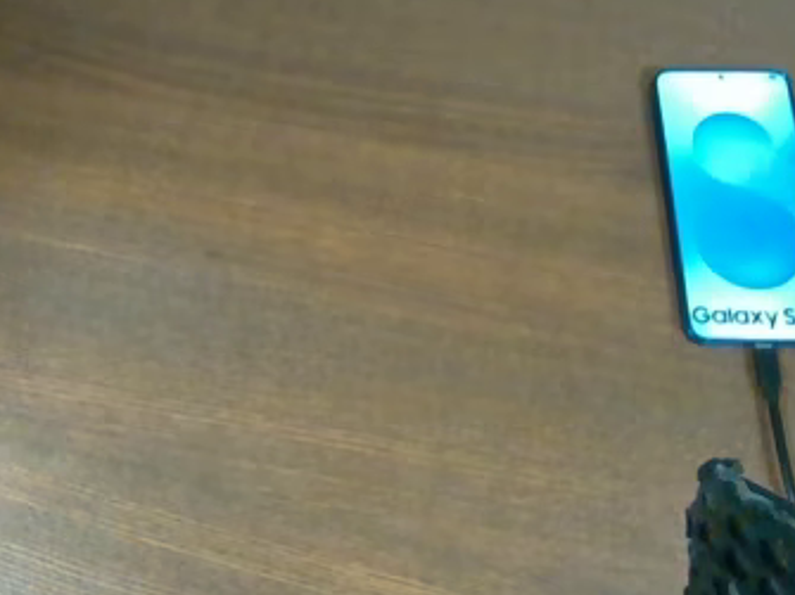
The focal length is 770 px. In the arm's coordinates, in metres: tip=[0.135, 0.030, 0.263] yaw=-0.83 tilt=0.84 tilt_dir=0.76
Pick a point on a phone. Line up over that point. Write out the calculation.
Phone: at (741, 207)
Going straight down, the gripper lands at: (341, 548)
Offset right in the image ≈ 0.211 m
Offset up in the image ≈ 0.168 m
Image right, in the arm's axes = (cos(yaw), sin(yaw)) = (cos(-0.83), sin(-0.83)) = (0.675, -0.738)
Image up, in the arm's axes = (-sin(yaw), cos(yaw)) = (0.738, 0.675)
Move = offset right × image right + offset up × image up = 0.211 × (0.675, -0.738) + 0.168 × (0.738, 0.675) = (0.266, -0.042) m
New position = tip + move = (0.135, 0.030) + (0.266, -0.042) = (0.401, -0.012) m
Distance to move = √(0.266² + (-0.042)²) = 0.269 m
Lined up already (within 0.02 m)? 0.269 ≥ 0.02, so no
